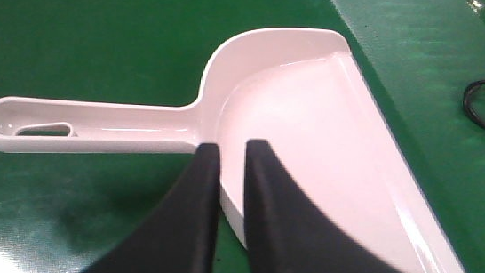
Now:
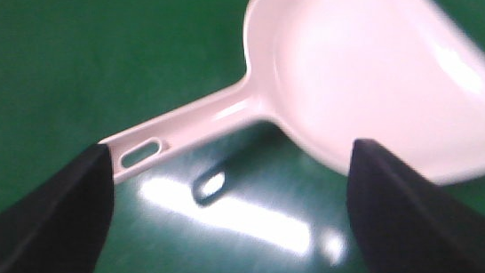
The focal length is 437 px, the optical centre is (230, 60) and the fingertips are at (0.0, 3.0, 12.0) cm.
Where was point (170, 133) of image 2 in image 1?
[91, 124]
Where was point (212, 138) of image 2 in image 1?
[132, 147]
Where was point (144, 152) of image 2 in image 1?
[49, 133]
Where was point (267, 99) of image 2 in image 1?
[202, 136]
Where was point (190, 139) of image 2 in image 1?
[109, 138]
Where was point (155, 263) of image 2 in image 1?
out of view
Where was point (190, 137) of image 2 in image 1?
[109, 136]
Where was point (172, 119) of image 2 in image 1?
[101, 110]
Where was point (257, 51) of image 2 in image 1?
[214, 84]
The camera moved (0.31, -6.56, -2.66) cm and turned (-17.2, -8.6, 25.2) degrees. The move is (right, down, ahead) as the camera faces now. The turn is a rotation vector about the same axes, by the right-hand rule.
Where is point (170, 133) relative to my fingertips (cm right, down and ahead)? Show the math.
In image 1: (91, 124)
Lens distortion: small
Without the rotation = (91, 124) rotated by (17.2, 8.6, -25.2) degrees = (171, 33)
Parallax in y = 33 - 133 = -100 px
Pixels from centre = 33 - 60 = -27 px
Depth = (focal length * move down - pixels from centre * move ahead) / parallax = (437 * (-6.56) - (-27) * (-2.66)) / (-100) = (-2866.72 - 71.82) / (-100) = -2938.54 / (-100) = 29.4 cm
Right of the camera = (x - centre x) * depth / focal length = (170 - 230) * 29.4 / 437 = -4.0 cm
Down from the camera = (y - centre y) * depth / focal length = (133 - 60) * 29.4 / 437 = 4.9 cm
From the fingertips = (right, down, depth) - fingertips = (-4.0, 4.9, 29.4) - (0.0, 3.0, 12.0) = (-4.0, 1.9, 17.4) cm
Would closing now pinch that exact spot? no
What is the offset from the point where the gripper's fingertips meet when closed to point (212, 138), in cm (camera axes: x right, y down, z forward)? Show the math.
In image 1: (132, 147)
Lens distortion: small
Without the rotation = (132, 147) rotated by (17.2, 8.6, -25.2) degrees = (215, 36)
Parallax in y = 36 - 138 = -102 px
Pixels from centre = 36 - 60 = -24 px
Depth = (focal length * move down - pixels from centre * move ahead) / parallax = (437 * (-6.56) - (-24) * (-2.66)) / (-102) = (-2866.72 - 63.84) / (-102) = -2930.56 / (-102) = 28.7 cm
Right of the camera = (x - centre x) * depth / focal length = (212 - 230) * 28.7 / 437 = -1.2 cm
Down from the camera = (y - centre y) * depth / focal length = (138 - 60) * 28.7 / 437 = 5.1 cm
From the fingertips = (right, down, depth) - fingertips = (-1.2, 5.1, 28.7) - (0.0, 3.0, 12.0) = (-1.2, 2.1, 16.7) cm
Would closing now pinch that exact spot? no
